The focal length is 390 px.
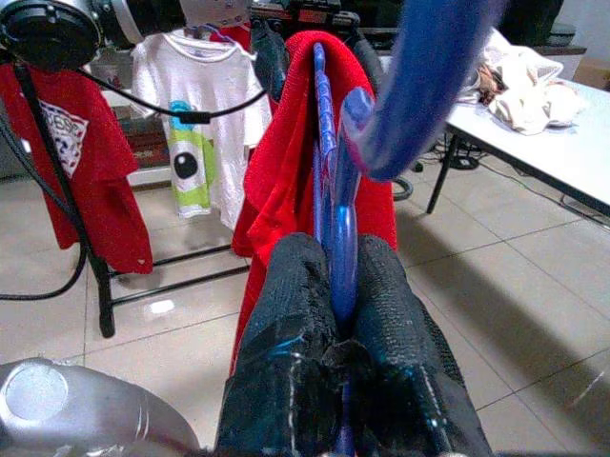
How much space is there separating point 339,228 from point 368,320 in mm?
18

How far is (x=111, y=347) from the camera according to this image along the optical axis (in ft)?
3.597

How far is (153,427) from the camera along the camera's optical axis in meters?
0.430

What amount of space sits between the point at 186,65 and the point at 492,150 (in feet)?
2.820

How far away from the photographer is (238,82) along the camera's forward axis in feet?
3.478

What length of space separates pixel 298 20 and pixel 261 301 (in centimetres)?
24.0

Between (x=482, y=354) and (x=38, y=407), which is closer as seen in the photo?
(x=38, y=407)

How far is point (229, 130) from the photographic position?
110.7 cm

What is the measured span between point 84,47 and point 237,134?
0.817m

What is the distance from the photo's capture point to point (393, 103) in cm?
4.9

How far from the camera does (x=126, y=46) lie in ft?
1.067

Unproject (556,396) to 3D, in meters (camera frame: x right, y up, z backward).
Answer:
(0.673, -0.463, -1.012)

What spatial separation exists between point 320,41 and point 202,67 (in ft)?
3.400

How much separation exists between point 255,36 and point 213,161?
3.234 ft

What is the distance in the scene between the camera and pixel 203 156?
1.177 meters

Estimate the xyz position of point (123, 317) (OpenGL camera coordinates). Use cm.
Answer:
(-57.1, -29.4, -118.8)

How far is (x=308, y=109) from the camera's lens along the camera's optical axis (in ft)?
0.537

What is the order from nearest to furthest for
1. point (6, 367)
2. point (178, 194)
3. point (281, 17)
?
point (281, 17) → point (6, 367) → point (178, 194)

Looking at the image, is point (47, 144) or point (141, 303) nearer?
point (47, 144)

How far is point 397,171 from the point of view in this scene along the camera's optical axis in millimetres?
57

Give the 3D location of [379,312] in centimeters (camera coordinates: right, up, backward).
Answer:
(1.3, -1.5, -6.5)

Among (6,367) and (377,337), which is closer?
(377,337)

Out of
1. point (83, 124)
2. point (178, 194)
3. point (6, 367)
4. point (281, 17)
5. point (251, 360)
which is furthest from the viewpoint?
point (178, 194)
